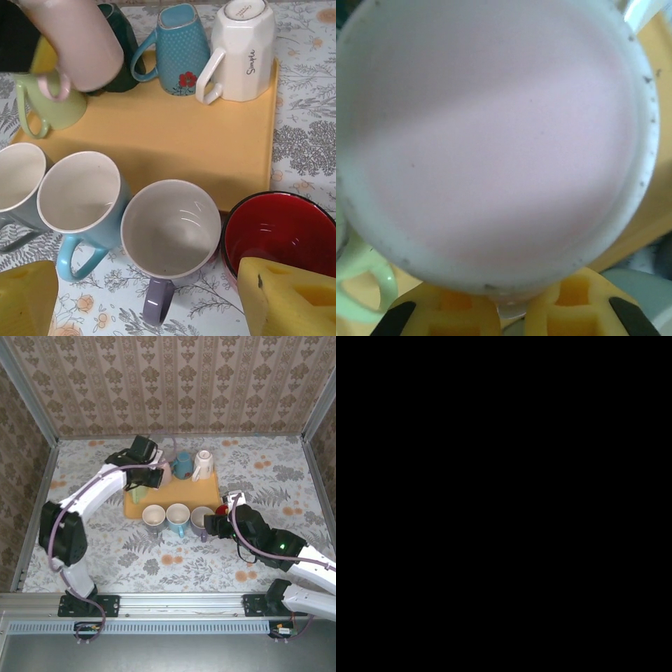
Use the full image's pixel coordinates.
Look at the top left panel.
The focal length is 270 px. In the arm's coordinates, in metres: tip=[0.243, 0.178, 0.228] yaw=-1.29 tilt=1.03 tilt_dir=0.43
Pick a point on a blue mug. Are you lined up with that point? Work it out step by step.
Blue mug: pixel (181, 50)
Going straight down, the gripper lands at: (197, 317)
Offset right in the image ≈ 0.020 m (measured parallel to the ground, though from here the point appears left of the landing spot)
Offset up in the image ≈ 0.301 m
Image right, in the arm's axes = (cos(yaw), sin(yaw)) = (cos(-1.29), sin(-1.29)) = (0.277, -0.961)
Image up, in the arm's axes = (-sin(yaw), cos(yaw)) = (0.961, 0.277)
Move = offset right * image right + offset up * image up = 0.020 * (0.277, -0.961) + 0.301 * (0.961, 0.277) = (0.295, 0.064) m
Target = tip + move = (0.243, 0.178) + (0.295, 0.064) = (0.538, 0.242) m
Distance to move = sqrt(0.295^2 + 0.064^2) = 0.302 m
Lined up (within 0.02 m)? 0.302 >= 0.02, so no
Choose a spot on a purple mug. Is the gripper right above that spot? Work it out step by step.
Purple mug: pixel (170, 227)
Going straight down, the gripper lands at: (197, 317)
Offset right in the image ≈ -0.019 m
Offset up in the image ≈ 0.088 m
Image right, in the arm's axes = (cos(yaw), sin(yaw)) = (cos(-1.29), sin(-1.29)) = (0.277, -0.961)
Image up, in the arm's axes = (-sin(yaw), cos(yaw)) = (0.961, 0.277)
Move = offset right * image right + offset up * image up = -0.019 * (0.277, -0.961) + 0.088 * (0.961, 0.277) = (0.079, 0.043) m
Target = tip + move = (0.243, 0.178) + (0.079, 0.043) = (0.322, 0.221) m
Distance to move = sqrt(0.079^2 + 0.043^2) = 0.090 m
Lined up (within 0.02 m)? 0.090 >= 0.02, so no
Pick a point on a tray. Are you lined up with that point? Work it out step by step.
Tray: pixel (184, 140)
Going straight down, the gripper lands at: (197, 317)
Offset right in the image ≈ 0.007 m (measured parallel to the ground, though from here the point appears left of the landing spot)
Offset up in the image ≈ 0.213 m
Image right, in the arm's axes = (cos(yaw), sin(yaw)) = (cos(-1.29), sin(-1.29)) = (0.277, -0.961)
Image up, in the arm's axes = (-sin(yaw), cos(yaw)) = (0.961, 0.277)
Move = offset right * image right + offset up * image up = 0.007 * (0.277, -0.961) + 0.213 * (0.961, 0.277) = (0.207, 0.052) m
Target = tip + move = (0.243, 0.178) + (0.207, 0.052) = (0.450, 0.230) m
Distance to move = sqrt(0.207^2 + 0.052^2) = 0.213 m
Lined up (within 0.02 m)? 0.213 >= 0.02, so no
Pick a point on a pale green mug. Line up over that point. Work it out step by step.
Pale green mug: pixel (58, 106)
Going straight down, the gripper lands at: (197, 317)
Offset right in the image ≈ -0.168 m
Offset up in the image ≈ 0.276 m
Image right, in the arm's axes = (cos(yaw), sin(yaw)) = (cos(-1.29), sin(-1.29)) = (0.277, -0.961)
Image up, in the arm's axes = (-sin(yaw), cos(yaw)) = (0.961, 0.277)
Move = offset right * image right + offset up * image up = -0.168 * (0.277, -0.961) + 0.276 * (0.961, 0.277) = (0.219, 0.238) m
Target = tip + move = (0.243, 0.178) + (0.219, 0.238) = (0.462, 0.416) m
Distance to move = sqrt(0.219^2 + 0.238^2) = 0.323 m
Lined up before moving (within 0.02 m)? 0.323 >= 0.02, so no
